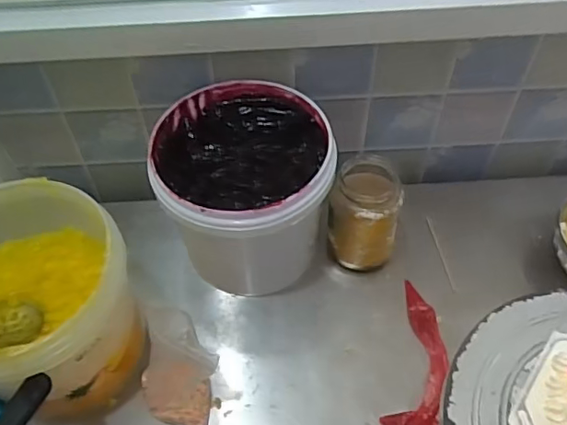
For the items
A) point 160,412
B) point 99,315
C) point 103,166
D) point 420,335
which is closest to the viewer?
point 99,315

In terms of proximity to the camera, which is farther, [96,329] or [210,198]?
[210,198]

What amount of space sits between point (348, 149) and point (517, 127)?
0.784 feet

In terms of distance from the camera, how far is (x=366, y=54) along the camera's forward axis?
653mm

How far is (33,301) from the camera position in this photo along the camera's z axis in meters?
0.60

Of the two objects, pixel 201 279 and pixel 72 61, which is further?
pixel 201 279

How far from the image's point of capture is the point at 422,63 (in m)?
0.67

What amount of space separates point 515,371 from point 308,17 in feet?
1.38

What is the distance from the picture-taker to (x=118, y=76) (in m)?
0.66

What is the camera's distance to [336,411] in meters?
0.61

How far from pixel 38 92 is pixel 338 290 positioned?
0.45 metres

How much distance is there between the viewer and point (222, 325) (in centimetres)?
69.3

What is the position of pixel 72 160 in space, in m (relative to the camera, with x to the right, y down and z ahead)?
(-0.301, -0.074, 0.778)

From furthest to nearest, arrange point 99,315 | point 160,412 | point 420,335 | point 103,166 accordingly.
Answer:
point 103,166 → point 420,335 → point 160,412 → point 99,315

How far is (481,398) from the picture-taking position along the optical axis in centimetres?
49.2

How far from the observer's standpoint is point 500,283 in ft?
2.31

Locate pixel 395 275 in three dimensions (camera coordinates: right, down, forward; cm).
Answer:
(14.6, 8.2, 71.0)

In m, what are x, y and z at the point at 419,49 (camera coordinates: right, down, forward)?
(0.163, -0.196, 0.656)

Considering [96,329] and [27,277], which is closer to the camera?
[96,329]

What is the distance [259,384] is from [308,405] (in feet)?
0.20

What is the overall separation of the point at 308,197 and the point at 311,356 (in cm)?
21.2

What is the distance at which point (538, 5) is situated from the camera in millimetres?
621

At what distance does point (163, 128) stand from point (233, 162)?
0.09 metres
